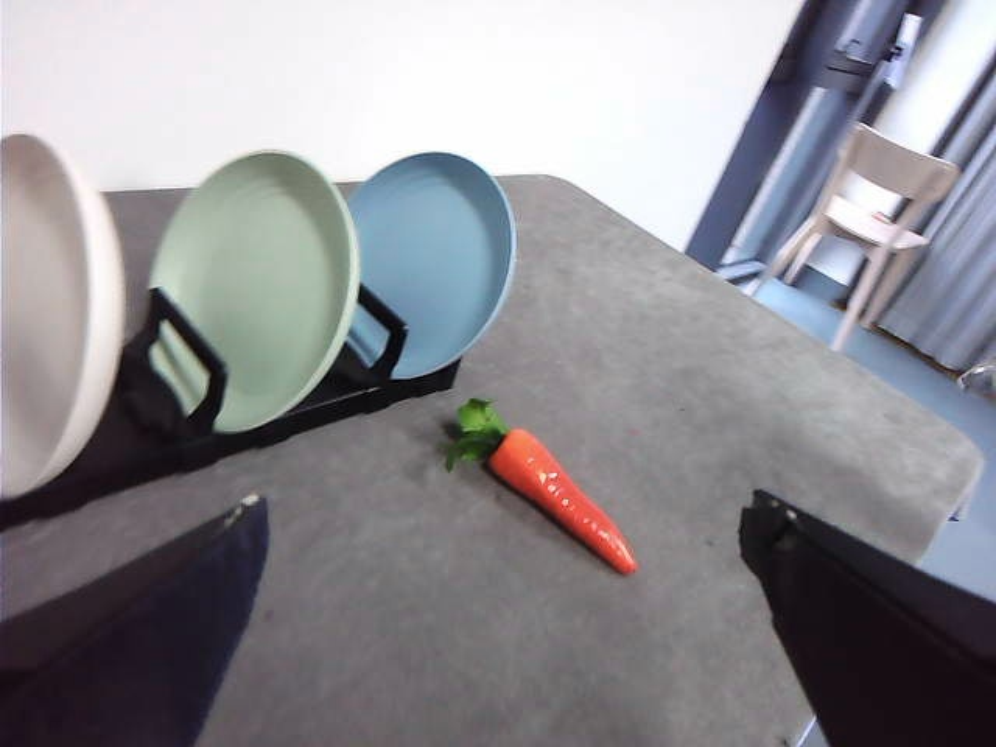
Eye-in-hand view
### To slide the plate rack seen at <280, 419> toward the centre of the photo, which side of it should you push on, right or left?
left

### Suppose the green plate seen at <257, 285> gets bumped leftward in the photo. Does that move it toward the centre?
no

### Where should a robot be, left or right of the green plate seen at <257, 285>, to push it away from the side edge of the picture it's nearest?
left

